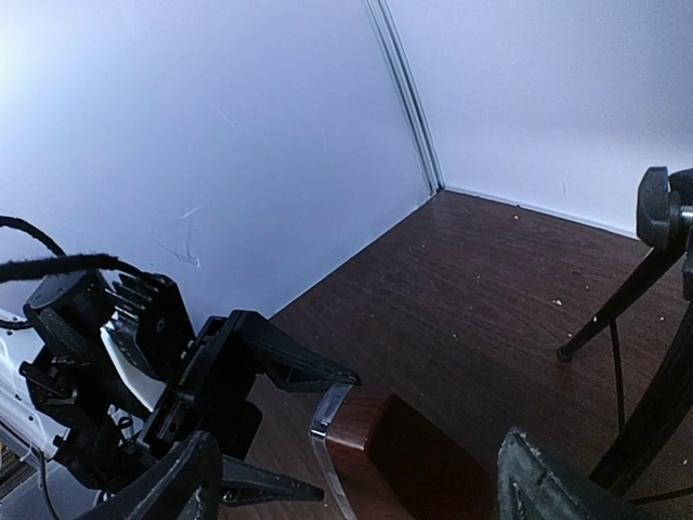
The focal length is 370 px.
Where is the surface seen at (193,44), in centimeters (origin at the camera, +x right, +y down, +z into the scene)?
(-24.1, -32.3, 45.9)

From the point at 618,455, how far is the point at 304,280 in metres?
0.631

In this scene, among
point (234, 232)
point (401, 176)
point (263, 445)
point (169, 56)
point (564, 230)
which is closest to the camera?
point (263, 445)

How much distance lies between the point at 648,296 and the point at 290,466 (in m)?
0.477

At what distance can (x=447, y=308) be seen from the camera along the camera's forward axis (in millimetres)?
481

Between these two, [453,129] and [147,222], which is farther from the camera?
[453,129]

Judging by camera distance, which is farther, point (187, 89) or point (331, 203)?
point (331, 203)

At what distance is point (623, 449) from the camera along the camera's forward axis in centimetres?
9.4

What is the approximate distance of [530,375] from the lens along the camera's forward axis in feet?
1.159

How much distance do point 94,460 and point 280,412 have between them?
0.243m

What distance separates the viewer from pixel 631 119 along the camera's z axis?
37.2 cm

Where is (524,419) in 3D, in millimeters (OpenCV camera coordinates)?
(173, 162, 315)

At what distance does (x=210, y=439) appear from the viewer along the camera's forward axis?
0.090m

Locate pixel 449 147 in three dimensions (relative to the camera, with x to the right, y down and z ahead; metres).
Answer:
(0.200, -0.224, 0.711)

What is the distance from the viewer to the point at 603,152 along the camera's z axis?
0.438 m

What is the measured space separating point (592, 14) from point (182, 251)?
0.697 m

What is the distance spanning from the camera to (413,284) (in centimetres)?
54.7

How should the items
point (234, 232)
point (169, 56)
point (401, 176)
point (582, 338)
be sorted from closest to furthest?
point (582, 338)
point (169, 56)
point (234, 232)
point (401, 176)

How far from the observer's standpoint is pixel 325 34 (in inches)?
22.44

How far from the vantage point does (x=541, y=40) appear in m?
0.417

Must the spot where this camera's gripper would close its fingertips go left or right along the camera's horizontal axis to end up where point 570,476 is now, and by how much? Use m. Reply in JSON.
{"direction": "right", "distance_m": 0.045}

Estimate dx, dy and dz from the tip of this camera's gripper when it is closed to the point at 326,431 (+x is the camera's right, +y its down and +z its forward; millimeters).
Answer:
(-12, 18, 49)

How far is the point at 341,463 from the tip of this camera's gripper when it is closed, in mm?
58

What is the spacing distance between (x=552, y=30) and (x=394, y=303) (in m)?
0.463

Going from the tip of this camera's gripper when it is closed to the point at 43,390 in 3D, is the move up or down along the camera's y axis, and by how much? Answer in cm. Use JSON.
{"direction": "down", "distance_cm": 4.9}

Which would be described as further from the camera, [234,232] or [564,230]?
[234,232]

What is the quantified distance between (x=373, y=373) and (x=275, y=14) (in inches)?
22.48
